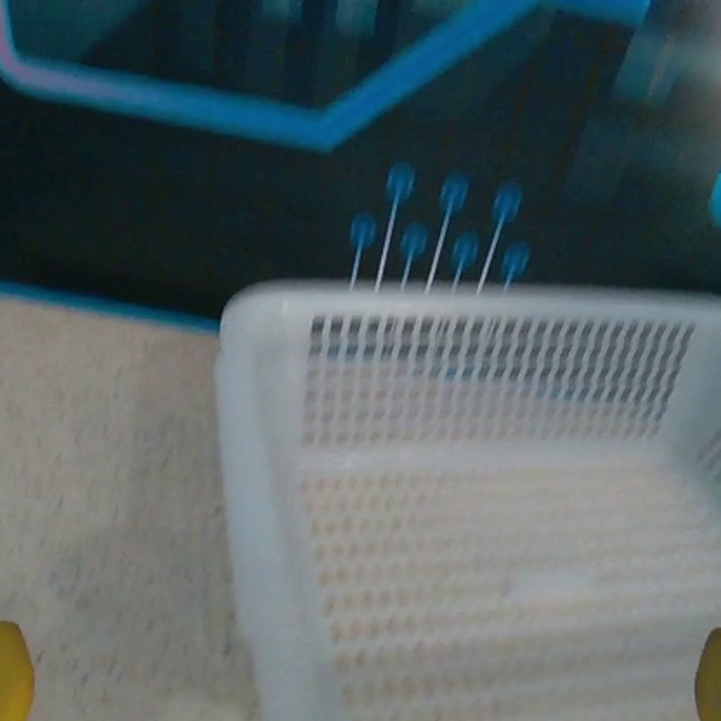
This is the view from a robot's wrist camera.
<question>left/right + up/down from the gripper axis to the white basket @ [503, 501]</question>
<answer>Shift 8.5 cm right and 15.8 cm down.</answer>
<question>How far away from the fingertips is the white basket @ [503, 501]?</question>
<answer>Around 32.5 cm, I'd say.</answer>
